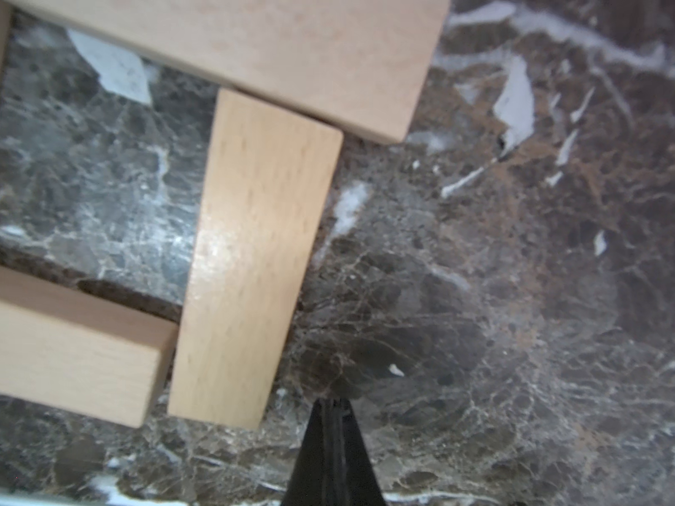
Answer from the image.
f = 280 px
What's the camera depth reading for the spot at (53, 354)? Reply in plain English.
In camera coordinates, the spot at (53, 354) has a depth of 78 mm.
Please give distance of the spot at (53, 354) from the spot at (277, 244). Reply in plain English.
The spot at (53, 354) and the spot at (277, 244) sit about 71 mm from each other.
Looking at this photo, what's the depth of the spot at (48, 450)? Reply in plain English.
Judging by eye, the spot at (48, 450) is 105 mm from the camera.
Work out whether the spot at (323, 197) or the spot at (243, 463) is the more distant one. Reply in plain English.
Depth comparison of the spot at (323, 197) and the spot at (243, 463): the farther is the spot at (243, 463).
what is distance of the spot at (277, 244) to the camera
Reply in plain English.
The z-distance from the camera to the spot at (277, 244) is 73 mm.
Between the spot at (295, 76) and the spot at (48, 450), what's the distance? Reply in plain English.
The spot at (48, 450) lies at a distance from the spot at (295, 76) of about 153 mm.
How far away from the viewer does the spot at (295, 76) sit? Reply in plain English.
The camera is separated from the spot at (295, 76) by 62 mm.
